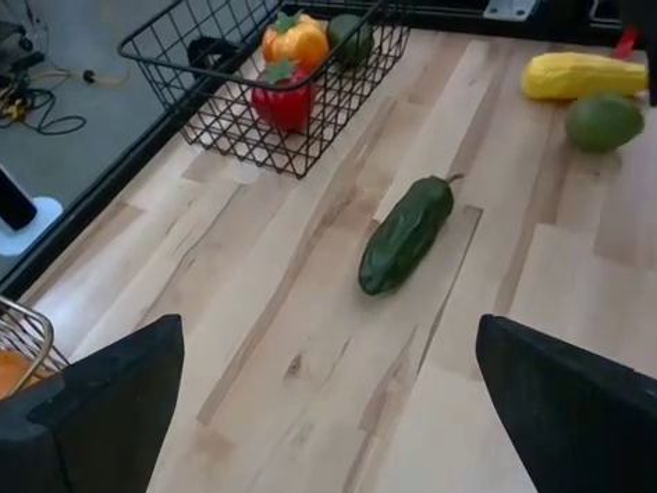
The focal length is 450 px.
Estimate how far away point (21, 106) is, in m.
2.42
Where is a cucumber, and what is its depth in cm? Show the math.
Pixel: (408, 233)
Edge pixels: (388, 215), (430, 246)
Size in pixels = sqrt((430 - 388)**2 + (246 - 215)**2) = 52 px
Actual size ~ 4.4 cm
Distance = focal length * actual size / size in pixels = 450 * 4.4 / 52 = 38.1 cm
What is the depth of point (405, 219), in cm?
36.3
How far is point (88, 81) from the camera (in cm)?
251.5
